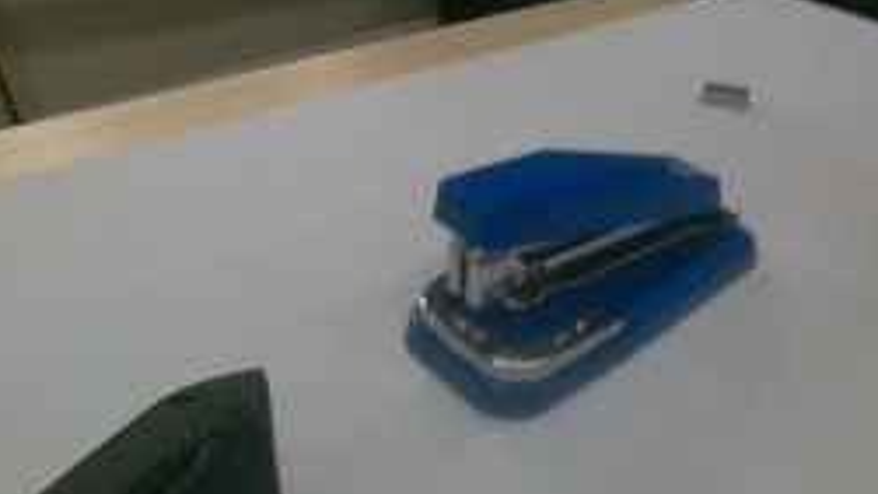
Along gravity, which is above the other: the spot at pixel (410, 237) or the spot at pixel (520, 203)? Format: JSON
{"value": "spot at pixel (520, 203)"}
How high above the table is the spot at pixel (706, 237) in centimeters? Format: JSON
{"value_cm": 1.5}
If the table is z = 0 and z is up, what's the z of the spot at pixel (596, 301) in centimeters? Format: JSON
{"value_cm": 1.6}
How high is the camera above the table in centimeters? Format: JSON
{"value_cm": 16.0}
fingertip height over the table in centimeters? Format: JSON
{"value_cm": 8.0}
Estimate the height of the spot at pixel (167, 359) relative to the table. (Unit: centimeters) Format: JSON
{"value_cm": 0.0}
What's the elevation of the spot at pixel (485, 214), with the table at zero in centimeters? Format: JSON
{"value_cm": 5.7}
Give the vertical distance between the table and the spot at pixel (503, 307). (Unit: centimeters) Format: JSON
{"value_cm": 2.3}
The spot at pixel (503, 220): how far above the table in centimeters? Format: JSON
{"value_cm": 5.6}
